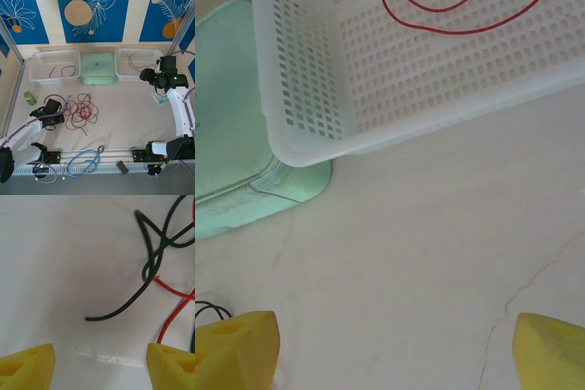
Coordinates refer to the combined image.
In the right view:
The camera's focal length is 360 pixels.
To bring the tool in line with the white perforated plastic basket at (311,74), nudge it left.
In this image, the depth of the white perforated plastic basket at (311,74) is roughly 382 mm.
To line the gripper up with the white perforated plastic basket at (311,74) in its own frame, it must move 22 mm up.
